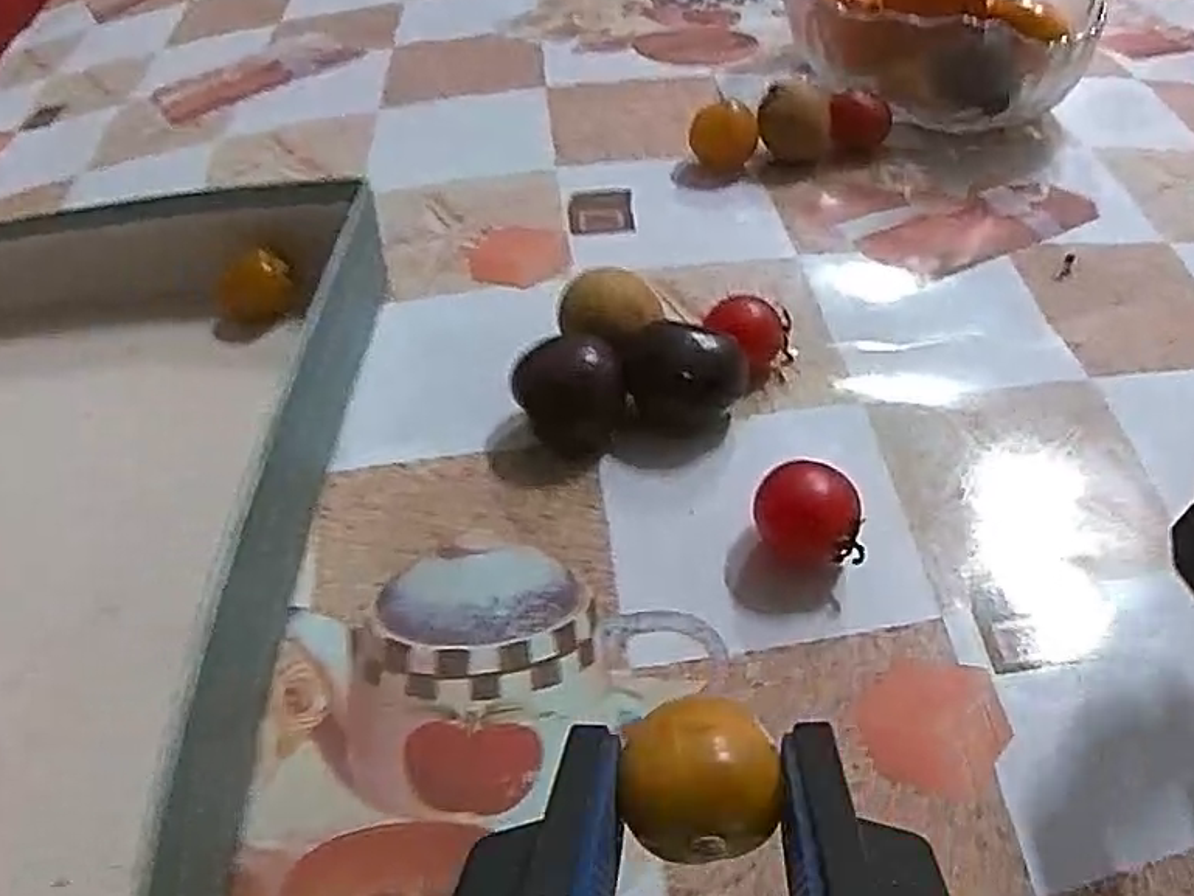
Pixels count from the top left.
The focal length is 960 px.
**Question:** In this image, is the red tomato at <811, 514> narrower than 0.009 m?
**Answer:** Nope

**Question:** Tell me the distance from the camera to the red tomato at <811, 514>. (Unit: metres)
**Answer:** 0.193 m

